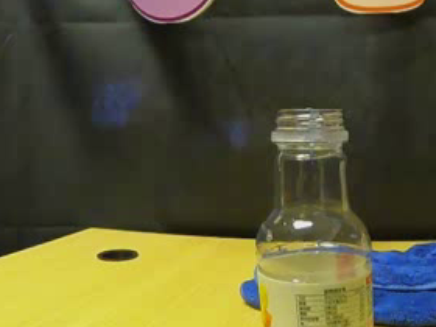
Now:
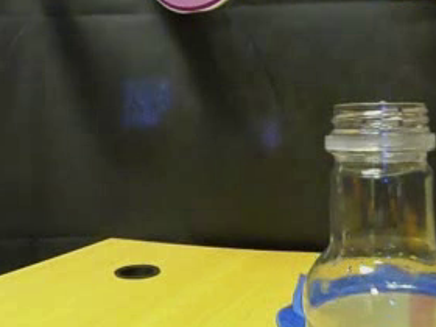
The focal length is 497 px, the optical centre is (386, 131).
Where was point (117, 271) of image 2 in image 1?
[97, 255]
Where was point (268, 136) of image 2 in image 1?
[235, 135]
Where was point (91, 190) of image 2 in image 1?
[73, 184]
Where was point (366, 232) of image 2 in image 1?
[299, 202]
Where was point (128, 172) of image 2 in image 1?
[108, 167]
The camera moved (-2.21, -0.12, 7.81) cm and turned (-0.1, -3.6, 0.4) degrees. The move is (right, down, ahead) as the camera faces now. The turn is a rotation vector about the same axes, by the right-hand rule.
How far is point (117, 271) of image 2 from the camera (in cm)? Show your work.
Match in image 1: (97, 255)
Lens distortion: too large to triangulate
Depth by eye ≈ 54.5 cm
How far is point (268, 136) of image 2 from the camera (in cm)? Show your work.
Match in image 1: (235, 135)
Lens distortion: small
Corrected for the turn = (235, 135) rotated by (0.1, 3.6, -0.4) degrees = (269, 135)
Disparity in x = 269 − 268 = 1 px, too small to triangulate
Depth by eye ≈ 63.5 cm
